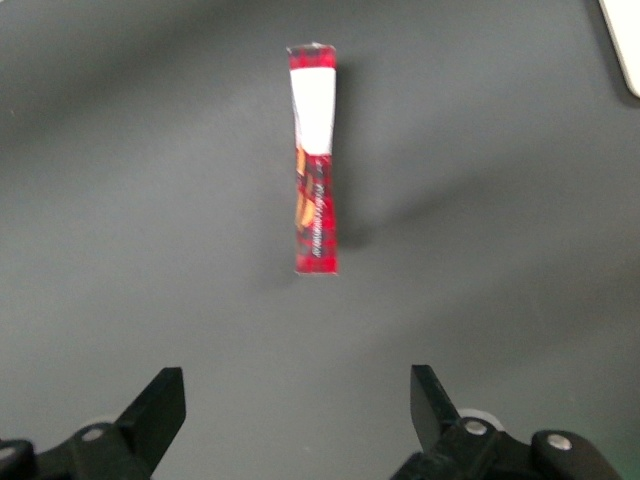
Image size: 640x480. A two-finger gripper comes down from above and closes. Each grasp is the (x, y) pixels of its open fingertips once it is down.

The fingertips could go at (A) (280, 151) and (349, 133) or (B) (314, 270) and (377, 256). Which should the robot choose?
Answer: A

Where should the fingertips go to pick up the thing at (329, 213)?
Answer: [[287, 167], [341, 166]]

